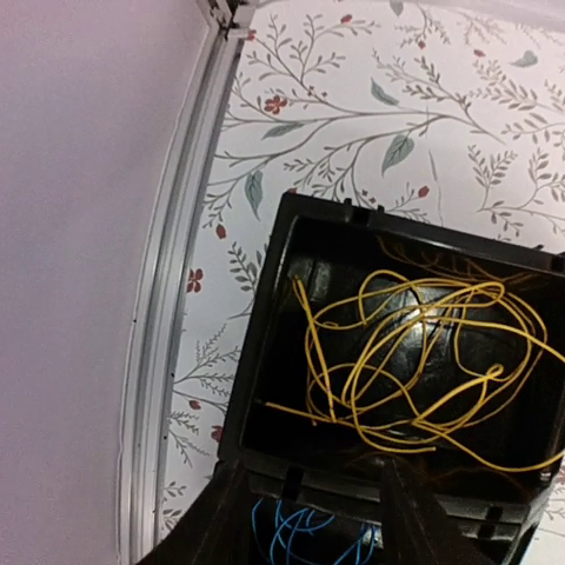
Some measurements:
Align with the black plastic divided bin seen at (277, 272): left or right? left
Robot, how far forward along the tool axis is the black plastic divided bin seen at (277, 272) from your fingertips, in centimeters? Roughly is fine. 9 cm
